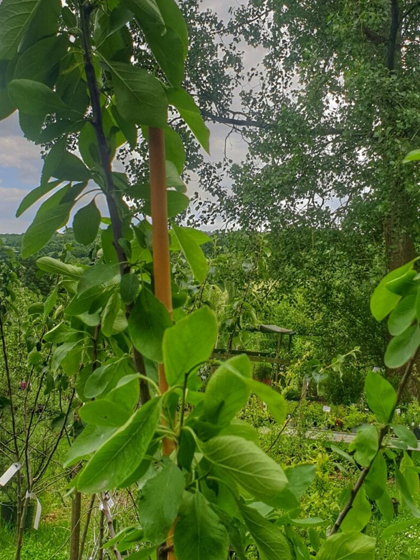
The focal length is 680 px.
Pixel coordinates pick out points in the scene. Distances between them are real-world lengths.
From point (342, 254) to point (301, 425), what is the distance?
3638 mm

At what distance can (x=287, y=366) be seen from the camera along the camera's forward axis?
4.41 meters

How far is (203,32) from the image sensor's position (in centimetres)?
829

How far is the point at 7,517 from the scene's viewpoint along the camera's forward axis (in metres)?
4.78

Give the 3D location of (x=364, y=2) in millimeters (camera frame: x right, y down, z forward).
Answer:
(1504, -2700, 6460)

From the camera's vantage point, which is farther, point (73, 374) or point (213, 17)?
point (213, 17)

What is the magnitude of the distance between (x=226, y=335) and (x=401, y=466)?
2.02 metres

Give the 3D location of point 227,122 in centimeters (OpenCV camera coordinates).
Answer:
(24, -208, 894)

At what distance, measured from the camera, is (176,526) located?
0.42m

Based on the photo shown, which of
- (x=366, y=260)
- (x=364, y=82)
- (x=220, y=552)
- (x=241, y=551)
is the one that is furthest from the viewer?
(x=366, y=260)

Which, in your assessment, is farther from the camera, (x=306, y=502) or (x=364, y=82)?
(x=364, y=82)

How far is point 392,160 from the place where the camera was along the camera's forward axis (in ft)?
20.2

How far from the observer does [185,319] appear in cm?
39

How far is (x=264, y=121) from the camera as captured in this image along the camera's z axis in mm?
8628

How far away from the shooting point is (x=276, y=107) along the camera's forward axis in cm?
868

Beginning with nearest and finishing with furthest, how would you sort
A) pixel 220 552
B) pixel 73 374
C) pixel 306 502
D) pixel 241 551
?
pixel 220 552, pixel 241 551, pixel 73 374, pixel 306 502

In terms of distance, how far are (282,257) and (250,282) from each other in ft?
12.5

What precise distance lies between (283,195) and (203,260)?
6.99 metres

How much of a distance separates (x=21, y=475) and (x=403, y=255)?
5.03 m

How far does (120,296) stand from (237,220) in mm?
7523

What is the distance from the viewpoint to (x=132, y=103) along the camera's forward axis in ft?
1.72

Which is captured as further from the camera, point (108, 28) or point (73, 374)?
point (73, 374)

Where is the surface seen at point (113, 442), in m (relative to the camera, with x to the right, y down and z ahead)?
(-0.05, 0.09, 0.40)
